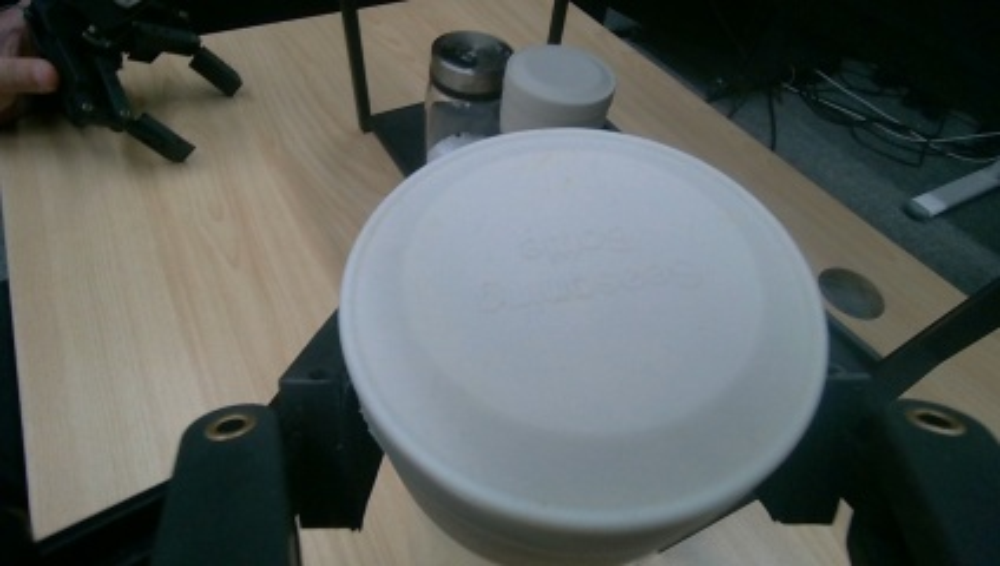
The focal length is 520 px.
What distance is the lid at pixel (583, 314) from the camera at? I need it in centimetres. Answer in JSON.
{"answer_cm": 6.8}
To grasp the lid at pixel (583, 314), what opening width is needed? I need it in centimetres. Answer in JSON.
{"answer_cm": 6.4}
